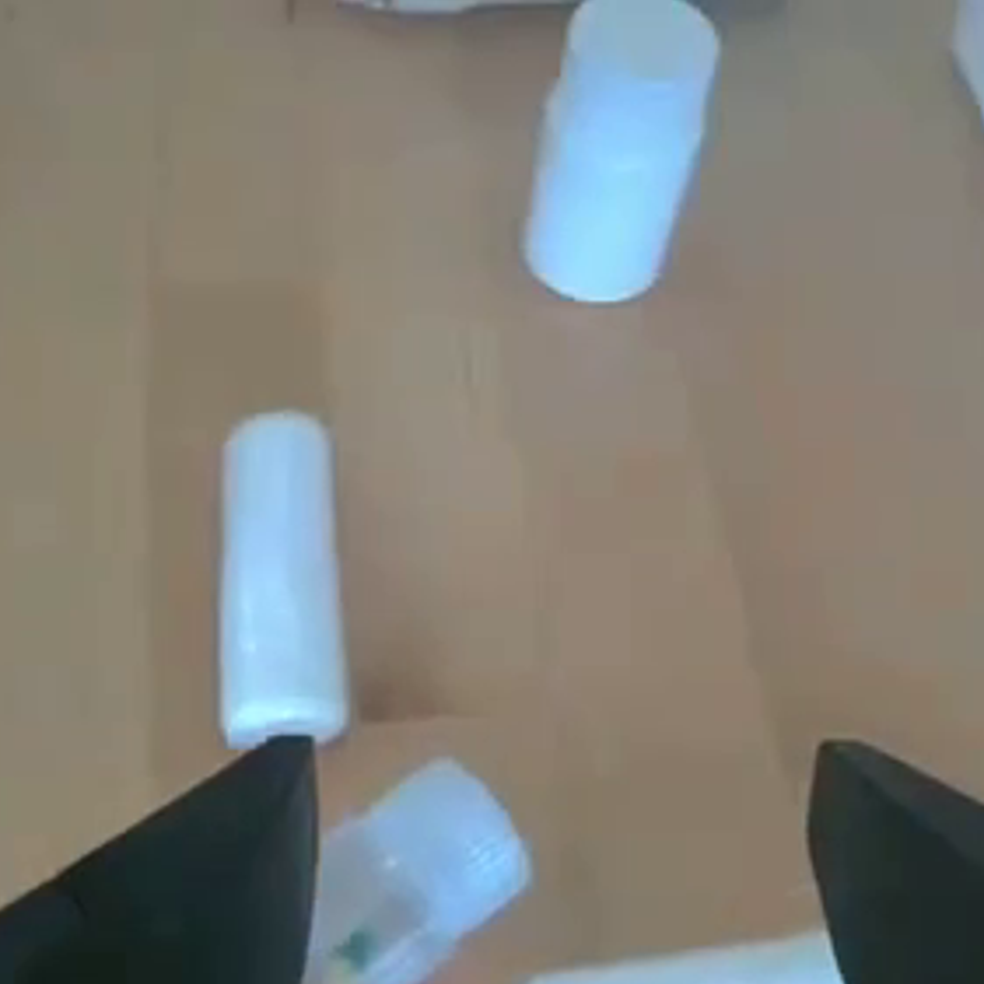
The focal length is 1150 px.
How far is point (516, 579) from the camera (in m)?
0.274
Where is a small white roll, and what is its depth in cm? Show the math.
Position in the image: (278, 516)
Opposite edges: (222, 579), (337, 579)
Span in pixels = 337 - 222 = 115 px
True span ≈ 2.5 cm
Depth = focal length × true span / span in pixels = 1150 × 2.5 / 115 = 25.0 cm
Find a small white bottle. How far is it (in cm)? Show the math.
Position in the image: (621, 131)
Opposite edges: (545, 131), (693, 161)
Span in pixels = √((693 - 545)² + (161 - 131)²) = 151 px
True span ≈ 3.7 cm
Depth = focal length × true span / span in pixels = 1150 × 3.7 / 151 = 28.2 cm
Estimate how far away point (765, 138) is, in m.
0.355
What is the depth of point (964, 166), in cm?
35.7
